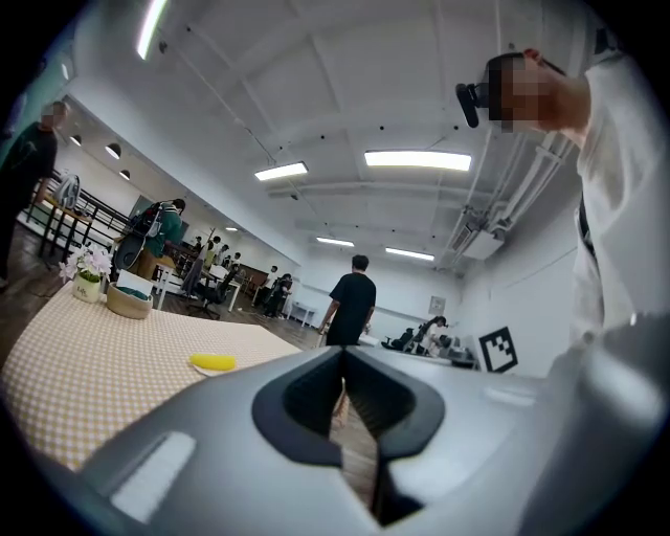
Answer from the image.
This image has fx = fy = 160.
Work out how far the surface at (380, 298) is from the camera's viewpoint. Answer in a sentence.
The distance between the lens and the surface at (380, 298) is 493.6 centimetres.
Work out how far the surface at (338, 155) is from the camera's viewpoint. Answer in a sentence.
The distance between the lens and the surface at (338, 155) is 263.4 centimetres.
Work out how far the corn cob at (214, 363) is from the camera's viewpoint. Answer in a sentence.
The distance between the lens and the corn cob at (214, 363) is 40.5 centimetres.
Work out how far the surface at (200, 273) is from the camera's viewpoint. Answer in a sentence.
The distance between the lens and the surface at (200, 273) is 255.0 centimetres.
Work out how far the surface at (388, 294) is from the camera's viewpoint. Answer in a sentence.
The distance between the lens and the surface at (388, 294) is 489.9 centimetres.
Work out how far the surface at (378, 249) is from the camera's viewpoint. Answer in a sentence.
The distance between the lens and the surface at (378, 249) is 515.8 centimetres.
